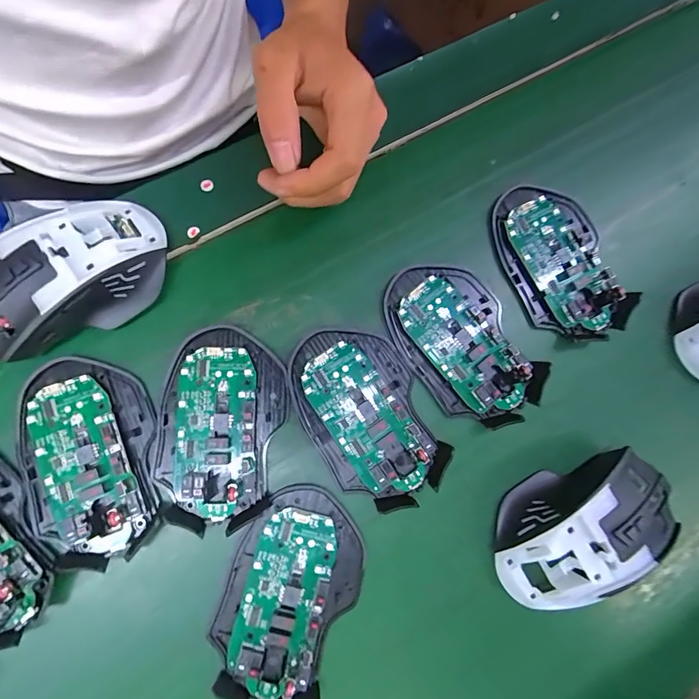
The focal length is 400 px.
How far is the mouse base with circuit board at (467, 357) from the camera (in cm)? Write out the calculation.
Edges: (401, 271), (523, 421)
True span ≈ 12.6 cm
Span in pixels = √((523 − 401)² + (421 − 271)²) = 193 px
Distance = focal length × true span / span in pixels = 400 × 12.6 / 193 = 26.1 cm
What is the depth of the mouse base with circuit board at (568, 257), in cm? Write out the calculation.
Edges: (505, 193), (606, 339)
True span ≈ 12.2 cm
Span in pixels = √((606 − 505)² + (339 − 193)²) = 178 px
Distance = focal length × true span / span in pixels = 400 × 12.2 / 178 = 27.4 cm
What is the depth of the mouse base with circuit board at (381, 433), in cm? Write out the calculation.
Edges: (320, 330), (417, 507)
True span ≈ 12.5 cm
Span in pixels = √((417 − 320)² + (507 − 330)²) = 202 px
Distance = focal length × true span / span in pixels = 400 × 12.5 / 202 = 24.8 cm
